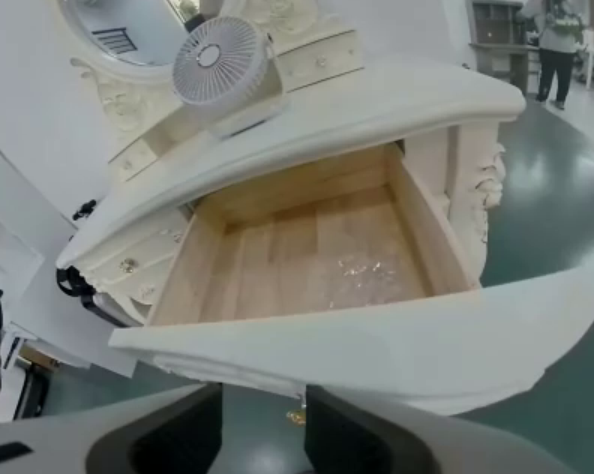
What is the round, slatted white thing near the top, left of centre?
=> A small fan
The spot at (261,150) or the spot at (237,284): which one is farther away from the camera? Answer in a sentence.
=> Of the spot at (261,150) and the spot at (237,284), the more remote from the camera is the spot at (237,284).
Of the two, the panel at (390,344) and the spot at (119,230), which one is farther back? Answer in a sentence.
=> From the camera's viewpoint, the farther of the panel at (390,344) and the spot at (119,230) is the spot at (119,230).
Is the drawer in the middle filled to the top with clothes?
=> No, it isn't.
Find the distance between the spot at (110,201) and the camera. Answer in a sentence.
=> As far as I can tell, the spot at (110,201) is 20.9 inches from the camera.
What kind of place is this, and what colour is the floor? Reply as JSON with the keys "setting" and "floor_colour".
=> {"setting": "indoor room with furniture", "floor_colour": "grey-green"}
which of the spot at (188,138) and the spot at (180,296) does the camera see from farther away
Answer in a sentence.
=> Given the spot at (188,138) and the spot at (180,296), the farther one from the lens is the spot at (188,138).
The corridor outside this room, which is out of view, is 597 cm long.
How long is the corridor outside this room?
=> 597 cm
